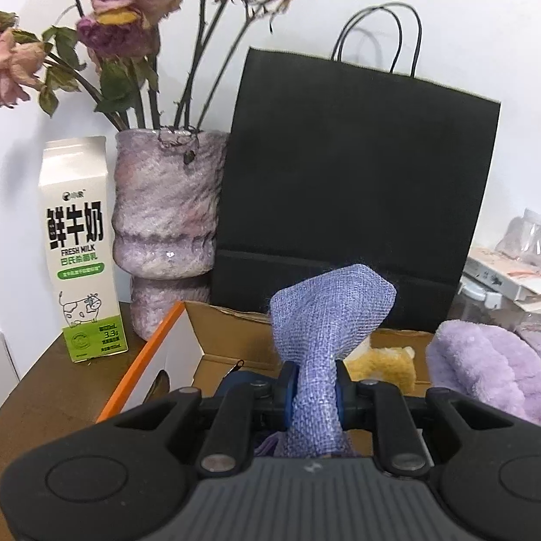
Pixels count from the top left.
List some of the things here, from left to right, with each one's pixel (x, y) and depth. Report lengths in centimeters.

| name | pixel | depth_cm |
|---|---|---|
| milk carton | [77, 230] | 24.0 |
| cardboard box | [197, 344] | 32.8 |
| black paper bag | [329, 164] | 27.9 |
| yellow plush toy | [395, 366] | 29.6 |

